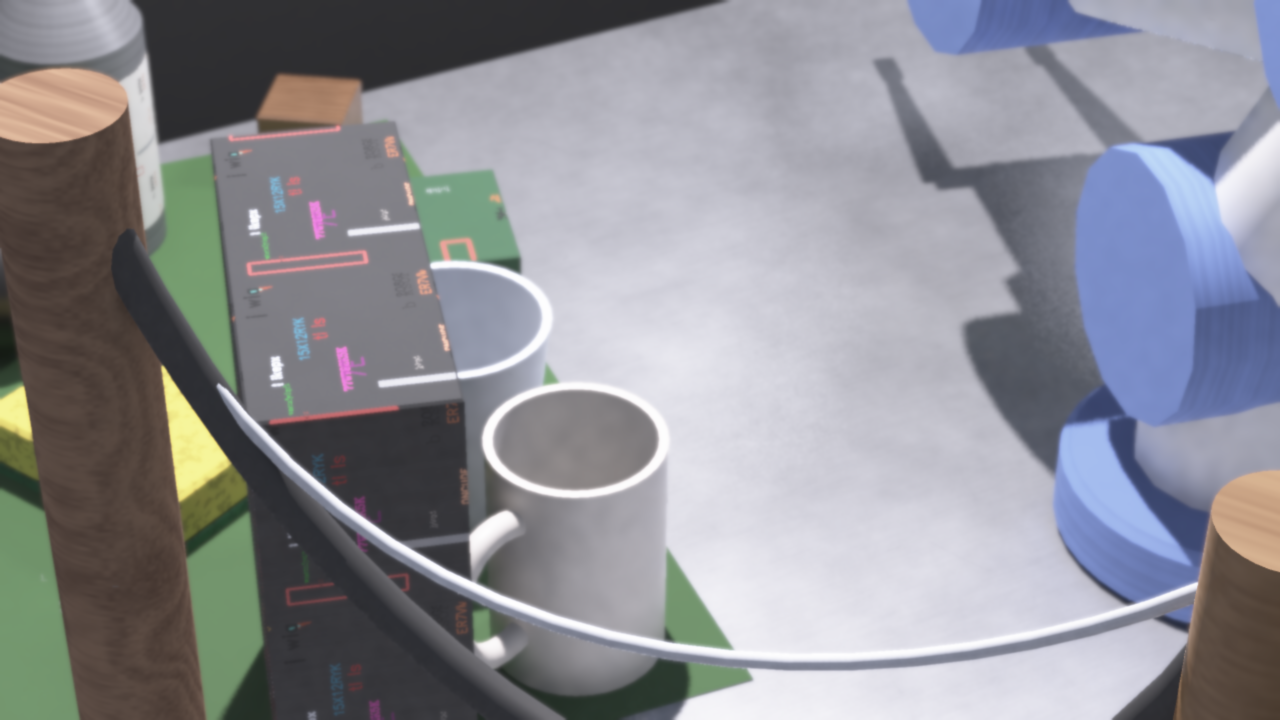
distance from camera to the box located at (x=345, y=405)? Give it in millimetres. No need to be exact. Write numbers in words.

six hundred ninety-two millimetres

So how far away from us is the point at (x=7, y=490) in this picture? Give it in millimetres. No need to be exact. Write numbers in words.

one thousand eight millimetres

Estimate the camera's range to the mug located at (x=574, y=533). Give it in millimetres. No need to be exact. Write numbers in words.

eight hundred seventy millimetres

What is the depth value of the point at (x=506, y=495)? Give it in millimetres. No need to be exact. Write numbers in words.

eight hundred seventy-three millimetres

